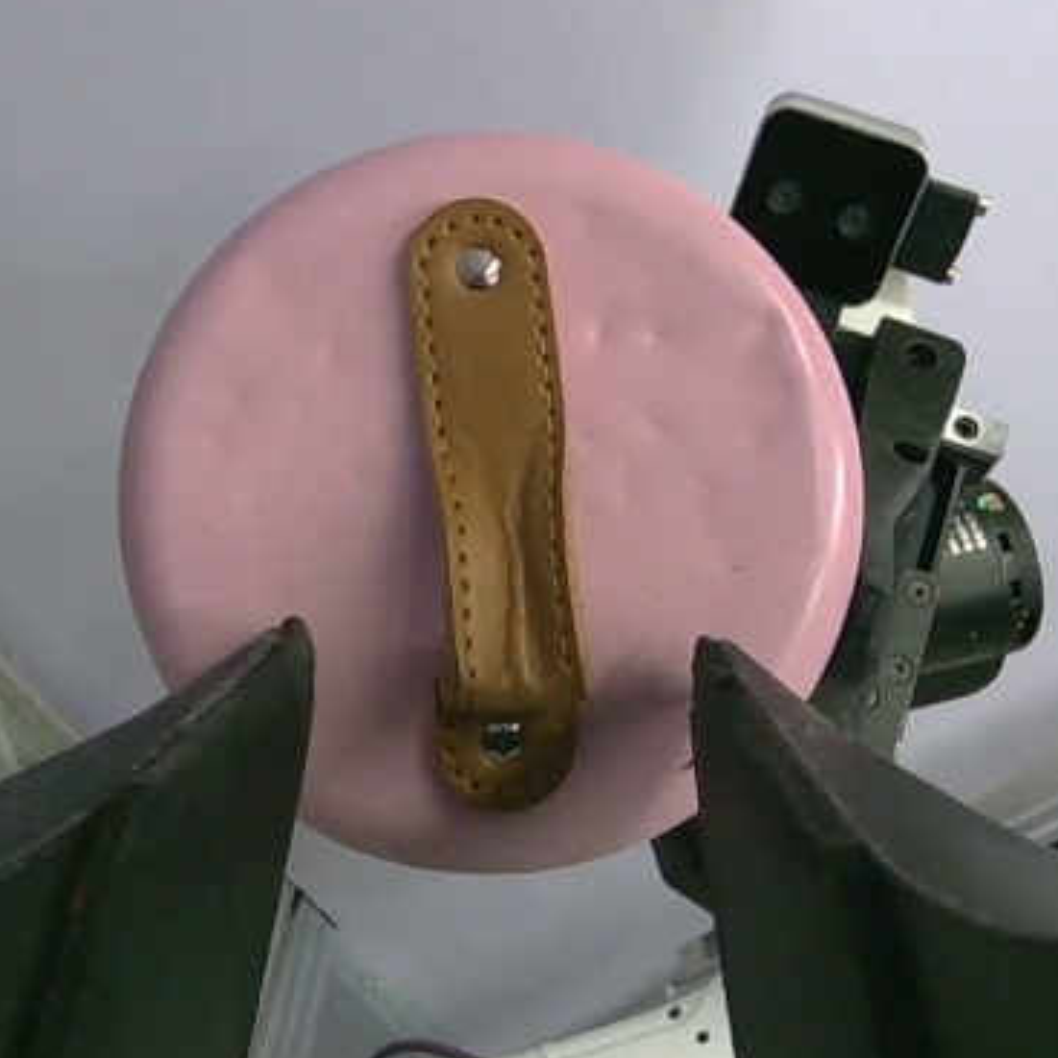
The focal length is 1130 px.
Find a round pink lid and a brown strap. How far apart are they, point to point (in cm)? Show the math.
Round pink lid: pixel (275, 479), depth ≈ 14.9 cm
Brown strap: pixel (511, 687), depth ≈ 14.3 cm
Offset in the image plane ≈ 4.1 cm
Depth offset = 14.9 − 14.3 = 0.6 cm
Distance = √(offset in the image plane² + depth offset²) = √(4.1² + 0.6²) = 4.1 cm
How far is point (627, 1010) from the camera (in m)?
0.924
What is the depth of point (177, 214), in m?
0.667
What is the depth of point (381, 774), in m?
0.151
